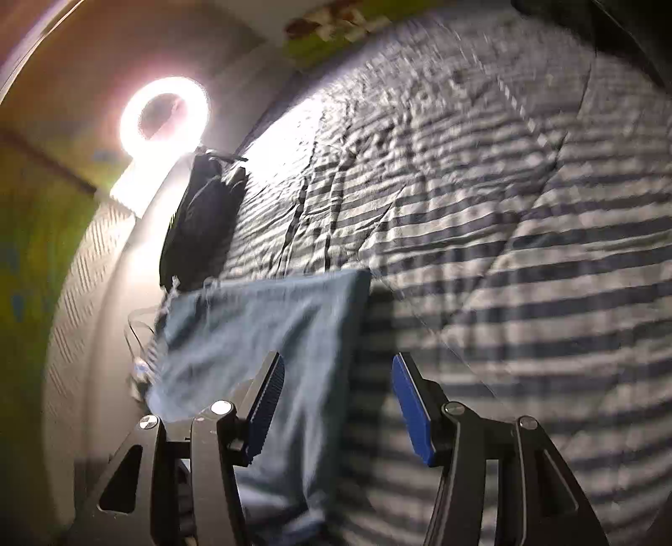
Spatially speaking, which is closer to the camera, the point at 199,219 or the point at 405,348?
the point at 405,348

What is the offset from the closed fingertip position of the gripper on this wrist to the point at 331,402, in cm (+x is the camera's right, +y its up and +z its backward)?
(-0.3, -4.1, -3.0)

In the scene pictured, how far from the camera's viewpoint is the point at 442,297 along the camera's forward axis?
16.0 centimetres

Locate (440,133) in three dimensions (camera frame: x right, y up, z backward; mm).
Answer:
(107, 152, -216)

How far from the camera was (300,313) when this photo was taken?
0.214m

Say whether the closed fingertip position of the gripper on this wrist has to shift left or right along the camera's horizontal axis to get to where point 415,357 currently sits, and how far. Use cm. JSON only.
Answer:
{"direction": "right", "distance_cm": 5.0}

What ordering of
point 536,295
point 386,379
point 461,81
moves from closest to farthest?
1. point 536,295
2. point 386,379
3. point 461,81

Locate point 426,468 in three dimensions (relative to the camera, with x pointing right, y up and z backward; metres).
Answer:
(0.054, -0.108, -0.119)

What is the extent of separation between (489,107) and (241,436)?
0.314 m

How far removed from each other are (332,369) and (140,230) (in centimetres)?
88.6

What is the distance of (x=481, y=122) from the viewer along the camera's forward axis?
0.605ft

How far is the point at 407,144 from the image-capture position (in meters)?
0.242

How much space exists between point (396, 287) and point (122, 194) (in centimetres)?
90.3

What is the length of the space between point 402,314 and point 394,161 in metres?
0.165

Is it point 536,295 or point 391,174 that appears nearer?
point 536,295

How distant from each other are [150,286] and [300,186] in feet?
2.335

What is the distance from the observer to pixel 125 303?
0.651 metres

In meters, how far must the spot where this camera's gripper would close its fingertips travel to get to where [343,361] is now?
0.046

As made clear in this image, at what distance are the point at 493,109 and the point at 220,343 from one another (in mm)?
404

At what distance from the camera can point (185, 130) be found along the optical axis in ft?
2.004

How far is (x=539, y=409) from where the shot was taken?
93mm

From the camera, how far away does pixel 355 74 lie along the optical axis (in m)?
0.473

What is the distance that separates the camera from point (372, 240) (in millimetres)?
223

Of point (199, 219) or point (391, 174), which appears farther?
point (199, 219)

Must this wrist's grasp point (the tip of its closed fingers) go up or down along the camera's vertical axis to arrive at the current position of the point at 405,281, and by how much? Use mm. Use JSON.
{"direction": "up", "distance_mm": 39}

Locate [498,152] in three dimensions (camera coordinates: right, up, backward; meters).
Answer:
(0.135, 0.109, -0.164)

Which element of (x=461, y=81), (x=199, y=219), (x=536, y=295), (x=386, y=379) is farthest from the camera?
(x=199, y=219)
